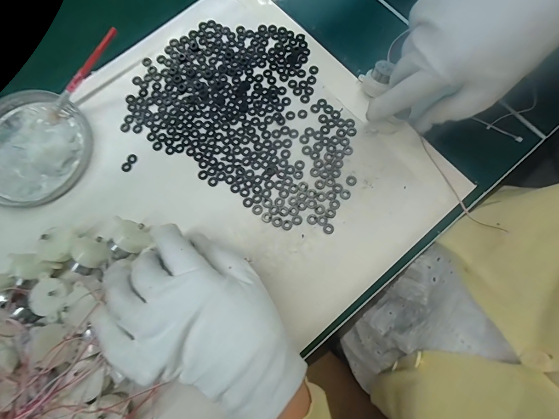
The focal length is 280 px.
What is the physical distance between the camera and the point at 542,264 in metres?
0.178

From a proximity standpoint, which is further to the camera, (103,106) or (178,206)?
(103,106)

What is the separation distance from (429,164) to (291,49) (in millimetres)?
202

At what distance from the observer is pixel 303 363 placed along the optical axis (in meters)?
0.206

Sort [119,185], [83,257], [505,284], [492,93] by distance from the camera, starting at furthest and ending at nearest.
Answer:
1. [119,185]
2. [83,257]
3. [492,93]
4. [505,284]

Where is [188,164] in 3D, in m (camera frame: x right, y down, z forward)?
(-0.098, -0.049, 0.302)

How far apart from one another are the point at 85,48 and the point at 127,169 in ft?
2.666

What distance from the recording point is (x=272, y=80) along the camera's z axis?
0.321m

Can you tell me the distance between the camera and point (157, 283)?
0.659ft

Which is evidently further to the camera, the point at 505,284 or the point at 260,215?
the point at 260,215

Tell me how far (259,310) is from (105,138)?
0.258 metres

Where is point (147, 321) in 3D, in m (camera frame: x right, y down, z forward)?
(-0.090, 0.077, 0.193)

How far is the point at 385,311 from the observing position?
340 mm

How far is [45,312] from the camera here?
0.248 metres

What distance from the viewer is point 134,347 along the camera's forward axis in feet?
0.623

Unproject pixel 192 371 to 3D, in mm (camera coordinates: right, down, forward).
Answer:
(-58, 108, 186)

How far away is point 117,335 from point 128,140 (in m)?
0.207

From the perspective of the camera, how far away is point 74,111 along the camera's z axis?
1.037 feet

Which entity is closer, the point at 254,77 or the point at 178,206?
the point at 178,206

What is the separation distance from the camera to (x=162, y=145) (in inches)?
12.10

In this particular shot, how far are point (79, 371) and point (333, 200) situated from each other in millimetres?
269

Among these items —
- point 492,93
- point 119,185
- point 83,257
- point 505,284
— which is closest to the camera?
point 505,284

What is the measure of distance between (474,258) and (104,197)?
13.59 inches
